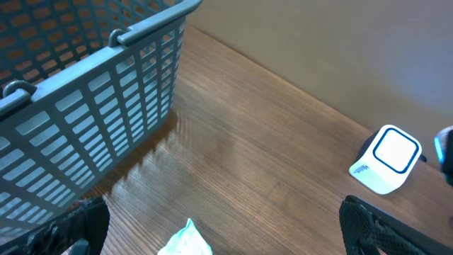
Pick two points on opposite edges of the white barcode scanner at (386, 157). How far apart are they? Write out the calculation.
Physical size ≈ 14.0 cm
Endpoints: (369, 187), (403, 131)
Size in the image = √((403 − 369)² + (187 − 131)²) = 66 px
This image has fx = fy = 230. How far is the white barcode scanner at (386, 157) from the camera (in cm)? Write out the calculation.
Distance = focal length × physical size ÷ size in the image = 230 × 14.0 ÷ 66 = 48.8 cm
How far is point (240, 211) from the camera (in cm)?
43.0
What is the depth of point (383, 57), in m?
0.472
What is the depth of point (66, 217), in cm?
7.3
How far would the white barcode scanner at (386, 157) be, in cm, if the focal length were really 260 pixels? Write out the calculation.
Distance = focal length × physical size ÷ size in the image = 260 × 14.0 ÷ 66 = 55.2 cm
